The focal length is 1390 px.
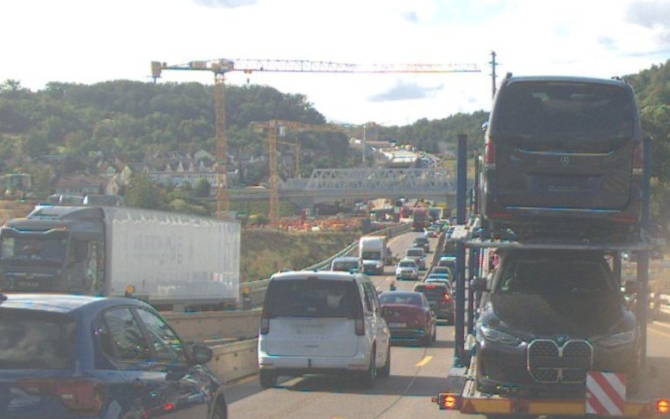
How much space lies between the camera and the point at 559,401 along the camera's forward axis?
14.6 metres

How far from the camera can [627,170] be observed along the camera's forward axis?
15.0 metres

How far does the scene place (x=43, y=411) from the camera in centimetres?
815

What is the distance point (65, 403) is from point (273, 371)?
14329 millimetres

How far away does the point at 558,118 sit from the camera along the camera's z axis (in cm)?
1507

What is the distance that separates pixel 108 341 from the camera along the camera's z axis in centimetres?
882

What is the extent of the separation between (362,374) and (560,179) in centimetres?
771

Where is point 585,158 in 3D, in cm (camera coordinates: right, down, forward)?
(273, -55, 1505)

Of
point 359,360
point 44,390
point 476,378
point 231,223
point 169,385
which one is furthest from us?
point 231,223

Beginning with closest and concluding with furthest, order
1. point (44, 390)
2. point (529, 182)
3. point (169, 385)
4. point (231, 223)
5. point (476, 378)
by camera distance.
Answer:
point (44, 390) → point (169, 385) → point (529, 182) → point (476, 378) → point (231, 223)

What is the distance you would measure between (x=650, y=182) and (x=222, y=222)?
4389 centimetres

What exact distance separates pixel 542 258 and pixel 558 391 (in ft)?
7.44

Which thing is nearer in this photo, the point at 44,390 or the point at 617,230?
the point at 44,390

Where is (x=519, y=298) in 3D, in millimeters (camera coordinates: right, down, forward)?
(2046, 941, 15416)

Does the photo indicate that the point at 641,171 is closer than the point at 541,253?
Yes

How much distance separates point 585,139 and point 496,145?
38.8 inches

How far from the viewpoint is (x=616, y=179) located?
49.5ft

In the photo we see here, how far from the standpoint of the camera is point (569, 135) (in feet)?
49.6

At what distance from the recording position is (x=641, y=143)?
49.4ft

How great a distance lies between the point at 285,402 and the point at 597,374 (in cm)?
611

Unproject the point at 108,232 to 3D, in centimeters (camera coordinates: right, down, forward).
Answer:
(-739, 74, 4760)

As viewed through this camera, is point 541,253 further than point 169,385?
Yes

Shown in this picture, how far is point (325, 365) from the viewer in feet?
71.1
